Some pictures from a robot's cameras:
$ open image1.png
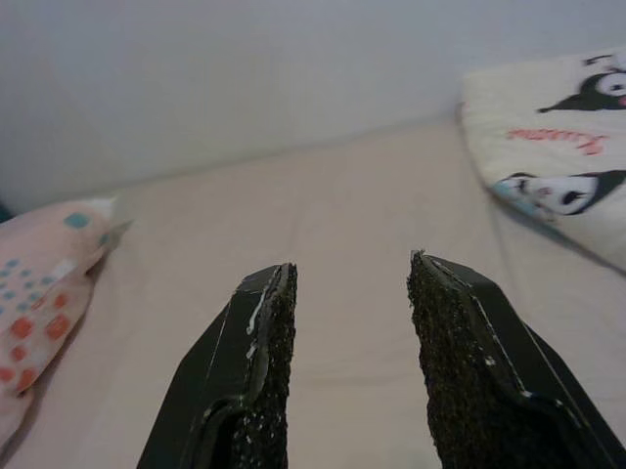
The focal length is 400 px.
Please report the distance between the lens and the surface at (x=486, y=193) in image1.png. 64.1 cm.
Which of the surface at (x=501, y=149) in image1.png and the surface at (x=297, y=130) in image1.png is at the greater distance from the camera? The surface at (x=297, y=130) in image1.png.
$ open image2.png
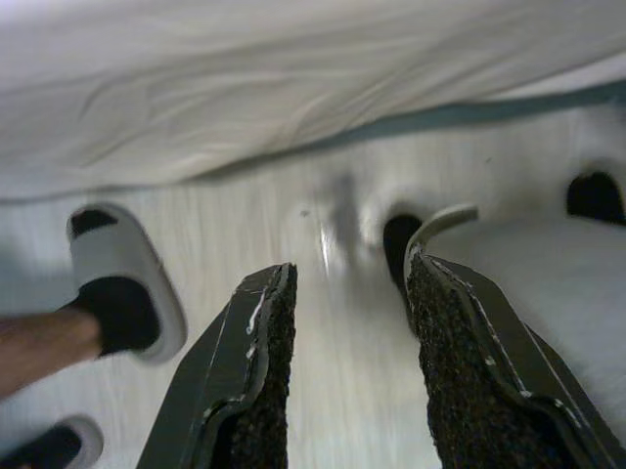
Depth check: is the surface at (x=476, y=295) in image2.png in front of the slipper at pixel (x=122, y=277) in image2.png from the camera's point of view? Yep.
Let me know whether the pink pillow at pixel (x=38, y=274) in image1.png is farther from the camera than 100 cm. Nope.
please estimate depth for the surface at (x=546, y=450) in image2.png 5.8 cm.
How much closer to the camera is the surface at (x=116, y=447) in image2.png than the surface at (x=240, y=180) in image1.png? 30.0 cm.
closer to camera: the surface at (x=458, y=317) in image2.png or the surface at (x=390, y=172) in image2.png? The surface at (x=458, y=317) in image2.png.
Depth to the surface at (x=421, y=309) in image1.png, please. 10.0 cm.
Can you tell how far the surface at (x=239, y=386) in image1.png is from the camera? 6.1 cm.
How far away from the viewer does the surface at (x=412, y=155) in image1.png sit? 80.4 cm.
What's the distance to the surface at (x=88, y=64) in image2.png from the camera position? 19.9 cm.
